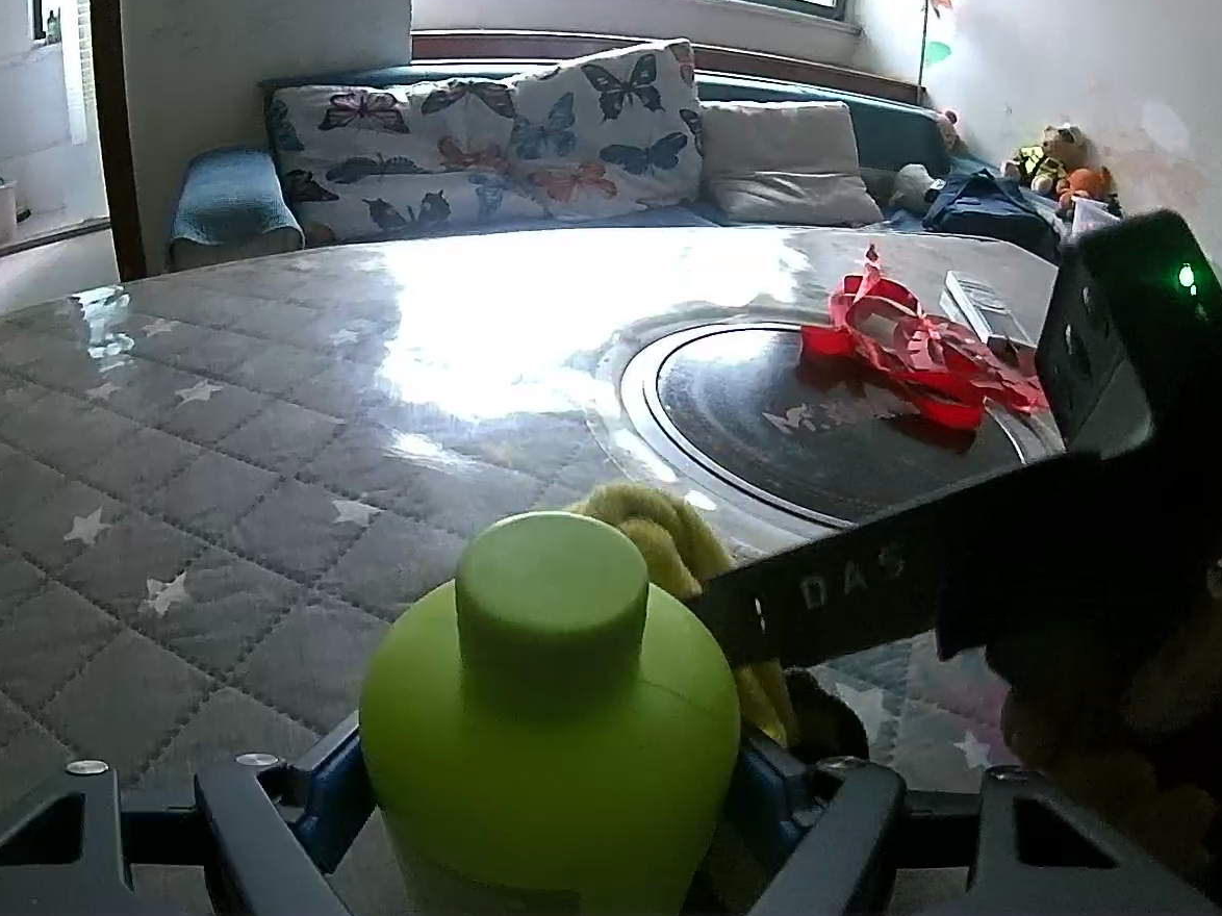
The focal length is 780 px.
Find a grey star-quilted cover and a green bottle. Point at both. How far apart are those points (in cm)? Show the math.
Grey star-quilted cover: at (143, 522), depth ≈ 30.4 cm
Green bottle: at (548, 714), depth ≈ 10.5 cm
Gap in the image plane ≈ 17.9 cm
Depth gap = 30.4 - 10.5 = 19.9 cm
Distance = √(gap in the image plane² + depth gap²) = √(17.9² + 19.9²) = 26.8 cm
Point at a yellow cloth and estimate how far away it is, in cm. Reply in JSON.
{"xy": [676, 540], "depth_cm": 20.8}
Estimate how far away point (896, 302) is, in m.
0.533
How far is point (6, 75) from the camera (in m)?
2.708
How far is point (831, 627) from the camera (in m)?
0.165
